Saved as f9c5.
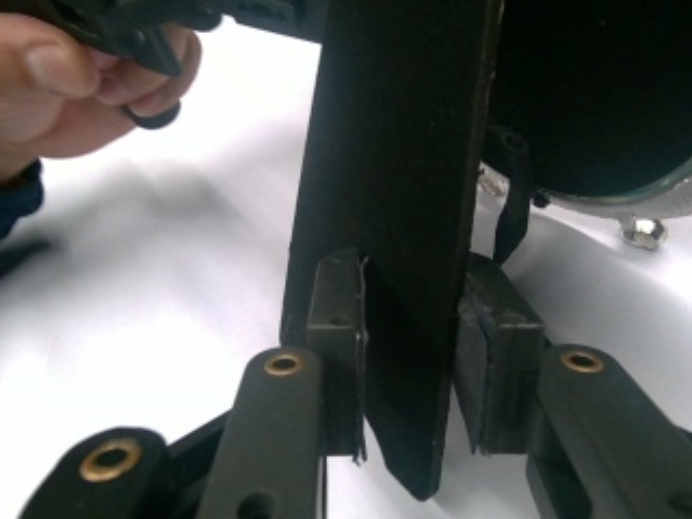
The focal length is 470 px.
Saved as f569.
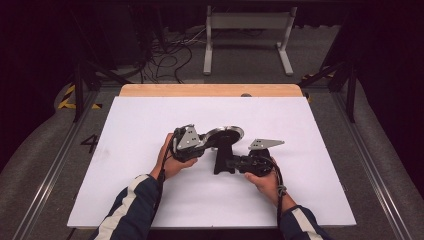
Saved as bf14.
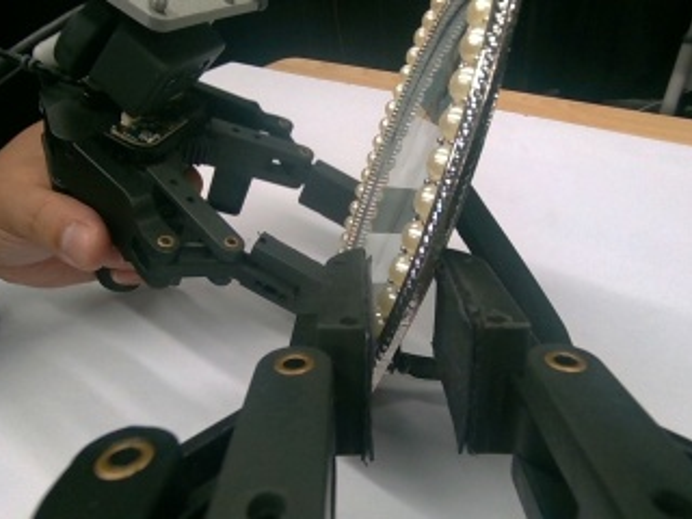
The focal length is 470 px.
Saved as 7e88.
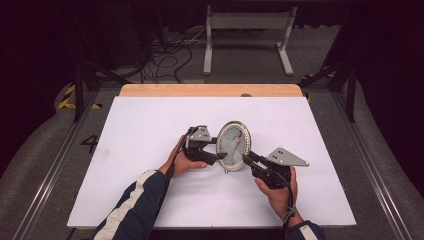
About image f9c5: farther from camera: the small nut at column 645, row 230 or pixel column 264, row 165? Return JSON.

{"value": "pixel column 264, row 165"}

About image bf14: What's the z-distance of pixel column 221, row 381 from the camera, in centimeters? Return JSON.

{"value_cm": 22.3}

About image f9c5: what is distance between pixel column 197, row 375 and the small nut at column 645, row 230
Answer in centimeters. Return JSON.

{"value_cm": 16.2}

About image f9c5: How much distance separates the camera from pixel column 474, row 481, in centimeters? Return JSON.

{"value_cm": 12.0}

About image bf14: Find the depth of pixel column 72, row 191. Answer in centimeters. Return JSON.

{"value_cm": 18.5}

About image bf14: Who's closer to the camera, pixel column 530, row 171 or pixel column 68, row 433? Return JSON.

{"value": "pixel column 68, row 433"}

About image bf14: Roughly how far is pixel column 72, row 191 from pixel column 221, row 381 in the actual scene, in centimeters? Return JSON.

{"value_cm": 10.4}

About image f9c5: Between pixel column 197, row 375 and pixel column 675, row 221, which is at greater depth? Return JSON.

{"value": "pixel column 197, row 375"}

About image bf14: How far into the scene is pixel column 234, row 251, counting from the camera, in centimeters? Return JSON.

{"value_cm": 18.2}

